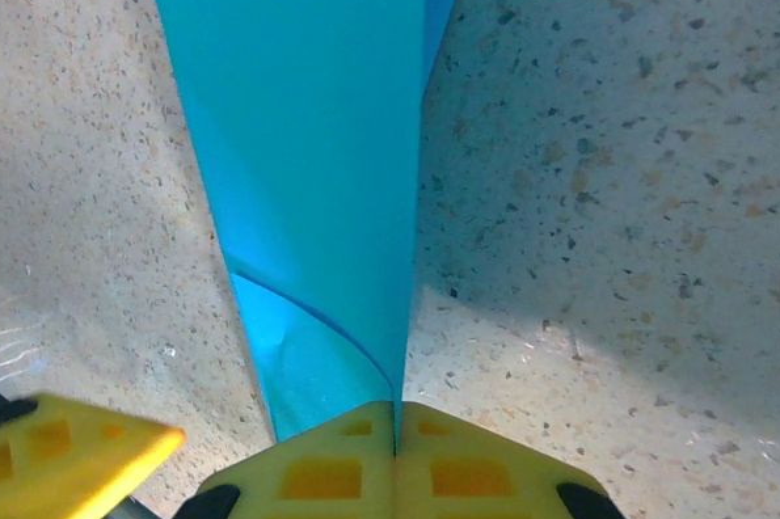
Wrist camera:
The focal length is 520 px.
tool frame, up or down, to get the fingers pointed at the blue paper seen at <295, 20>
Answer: up
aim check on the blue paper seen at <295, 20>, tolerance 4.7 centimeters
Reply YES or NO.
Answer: NO.
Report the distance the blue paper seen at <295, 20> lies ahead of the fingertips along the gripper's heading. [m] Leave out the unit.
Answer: 0.062
